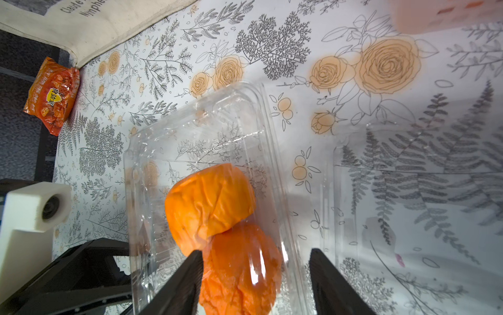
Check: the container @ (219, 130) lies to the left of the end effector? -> yep
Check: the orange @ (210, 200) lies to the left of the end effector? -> yep
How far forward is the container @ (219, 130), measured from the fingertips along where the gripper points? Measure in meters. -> 0.130 m
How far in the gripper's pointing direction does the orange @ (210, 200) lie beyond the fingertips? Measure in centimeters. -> 3.9 cm
